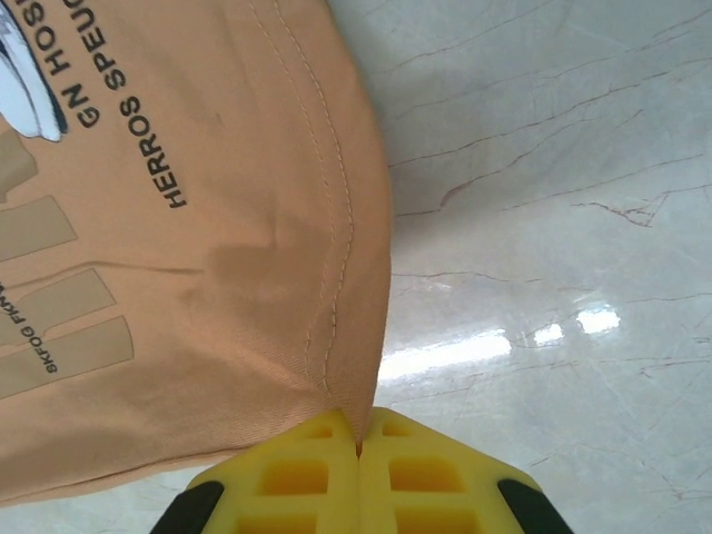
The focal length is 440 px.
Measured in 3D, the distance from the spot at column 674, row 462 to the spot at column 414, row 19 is 16 centimeters.
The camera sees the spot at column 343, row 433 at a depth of 8 centimeters.
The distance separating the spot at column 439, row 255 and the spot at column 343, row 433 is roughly 7 centimeters.
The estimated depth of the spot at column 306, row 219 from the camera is 14 centimeters.
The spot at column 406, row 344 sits 15 centimeters from the camera.
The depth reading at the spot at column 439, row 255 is 14 centimeters.
